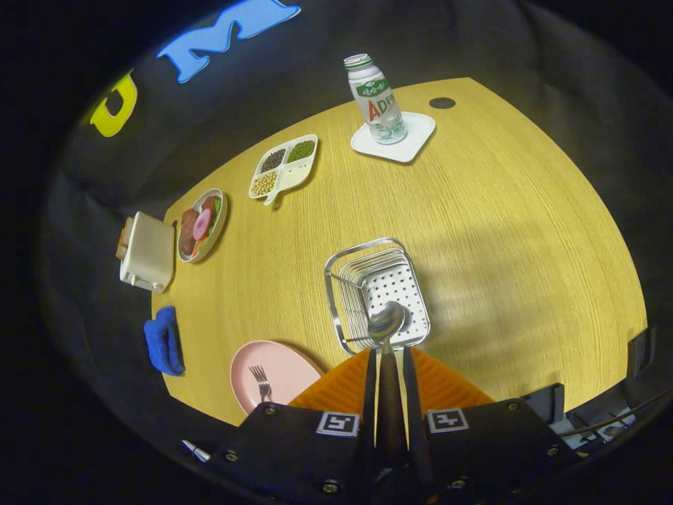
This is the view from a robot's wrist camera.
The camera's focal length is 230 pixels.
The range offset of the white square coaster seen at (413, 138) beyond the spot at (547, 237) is 147 millimetres.
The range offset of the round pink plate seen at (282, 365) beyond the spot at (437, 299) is 47 millimetres.
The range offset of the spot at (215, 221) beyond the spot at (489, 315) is 265 millimetres.
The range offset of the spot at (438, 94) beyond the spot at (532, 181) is 157 millimetres.
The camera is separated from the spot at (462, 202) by 273 millimetres.
